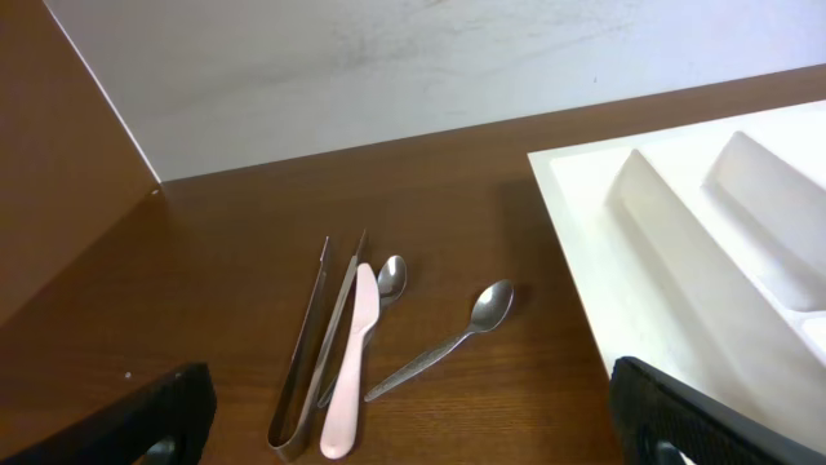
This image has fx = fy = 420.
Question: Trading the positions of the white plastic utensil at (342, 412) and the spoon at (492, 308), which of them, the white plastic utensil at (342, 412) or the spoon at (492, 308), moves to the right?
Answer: the white plastic utensil

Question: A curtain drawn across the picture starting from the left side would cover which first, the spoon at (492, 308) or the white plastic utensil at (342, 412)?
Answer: the white plastic utensil

